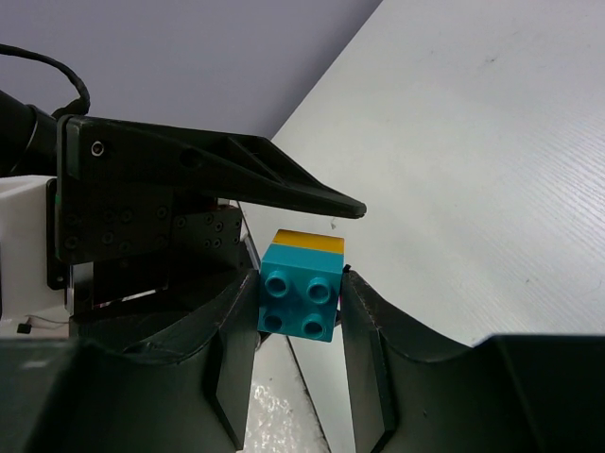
Distance from camera to pixel (147, 28) minus distance to pixel (309, 192): what is it? -> Pixel (147, 28) is farther from the camera than pixel (309, 192) by 16.4 inches.
Depth reading at pixel (128, 63)? -> Measured from the camera, pixel (128, 63) is 23.8 inches away.
Give the depth of pixel (384, 191) relative to the camera. -> The z-distance from the camera to pixel (384, 191) is 18.5 inches.
How far from the camera would you say pixel (492, 143) is? -> Looking through the camera, pixel (492, 143) is about 15.2 inches away.
Okay, pixel (215, 90) versus pixel (475, 50): which one's closer to the camera? -> Between pixel (215, 90) and pixel (475, 50), the lens is nearest to pixel (475, 50).
Length of the straight line joining pixel (475, 50) and pixel (309, 192)? -> As the crow flies, pixel (475, 50) to pixel (309, 192) is 15.8 inches.
Find the real distance, not the image one, between pixel (215, 90) and pixel (384, 191). -> Pixel (215, 90) and pixel (384, 191) are 15.4 inches apart.
what's the real distance pixel (147, 28) to pixel (128, 63) -> The real-world distance between pixel (147, 28) and pixel (128, 63) is approximately 2.6 inches.
